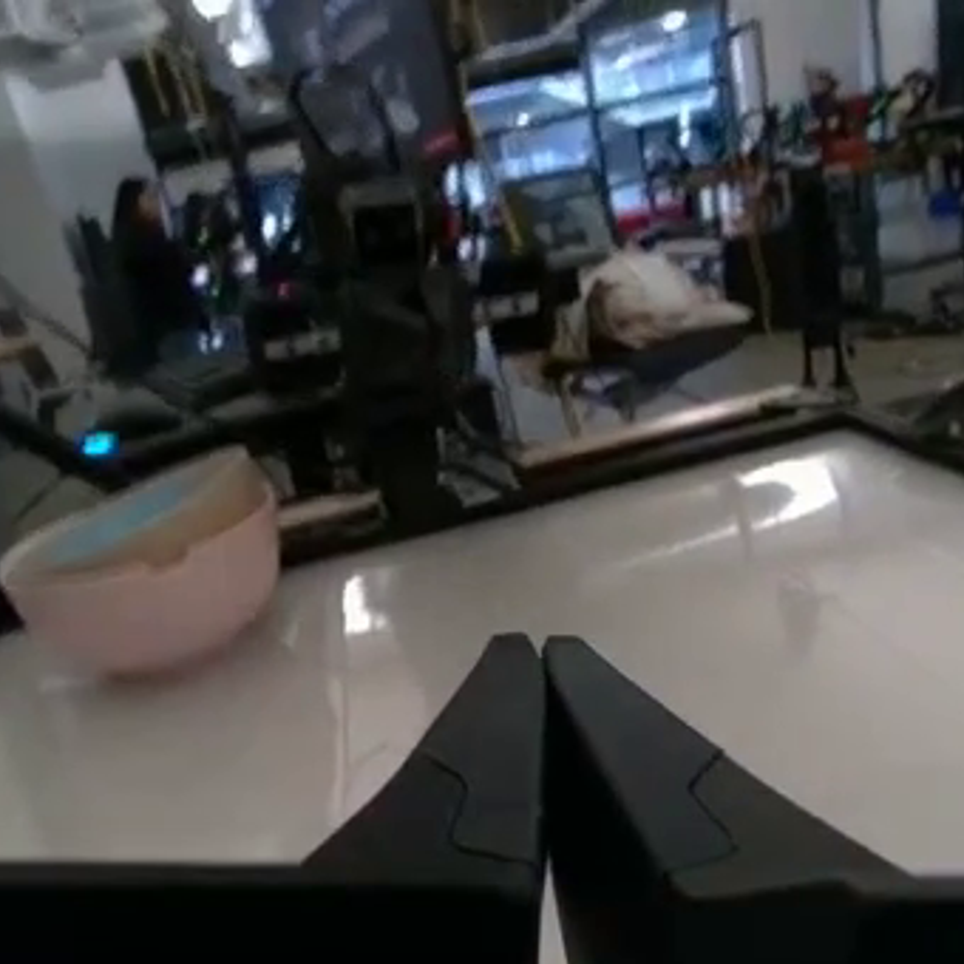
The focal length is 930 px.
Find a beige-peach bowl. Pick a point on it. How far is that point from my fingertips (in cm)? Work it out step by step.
Where the fingertips would meet: at (529, 671), depth ≈ 10.9 cm
Beige-peach bowl: at (143, 576), depth ≈ 53.9 cm
Forward = object depth − fingertip depth = 53.9 − 10.9 = 43.0 cm
Right of the fingertips ≈ -18.4 cm
Down from the fingertips ≈ 1.8 cm
Straight-line distance = √(forward² + right² + down²) = √(43.0² + (-18.4)² + 1.8²) = 46.8 cm
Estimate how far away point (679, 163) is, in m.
4.532
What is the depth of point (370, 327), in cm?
53.6
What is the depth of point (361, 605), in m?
0.638
